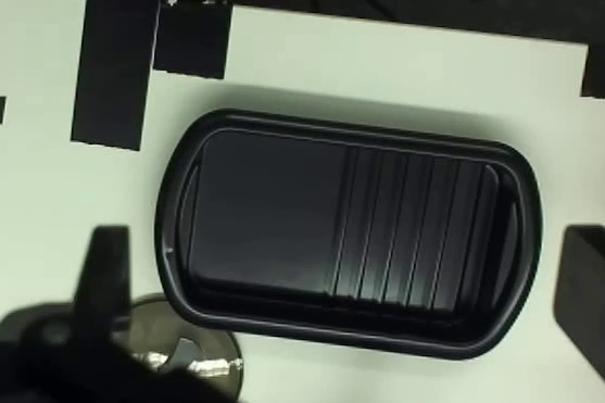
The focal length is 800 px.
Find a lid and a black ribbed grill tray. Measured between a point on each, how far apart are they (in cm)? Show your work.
Lid: at (184, 349), depth ≈ 58.1 cm
Black ribbed grill tray: at (345, 223), depth ≈ 55.6 cm
Gap across the image ≈ 14.7 cm
Depth gap = 58.1 − 55.6 = 2.5 cm
Straight-line distance = √(gap across the image² + depth gap²) = √(14.7² + 2.5²) = 14.9 cm
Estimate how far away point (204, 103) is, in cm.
54.9
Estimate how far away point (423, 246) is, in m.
0.56
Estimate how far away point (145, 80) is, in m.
0.55
